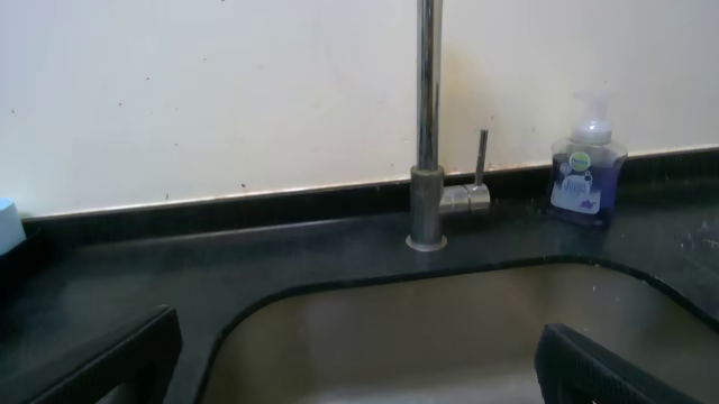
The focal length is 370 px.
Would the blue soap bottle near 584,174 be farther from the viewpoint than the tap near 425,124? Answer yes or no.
yes
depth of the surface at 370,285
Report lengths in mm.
about 448 millimetres
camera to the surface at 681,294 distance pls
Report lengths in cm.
about 39.2 centimetres
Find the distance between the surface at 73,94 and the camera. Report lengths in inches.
about 19.3 inches
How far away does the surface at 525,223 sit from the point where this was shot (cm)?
about 54.4 centimetres
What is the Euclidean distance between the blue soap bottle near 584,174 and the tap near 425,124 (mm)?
about 260 millimetres
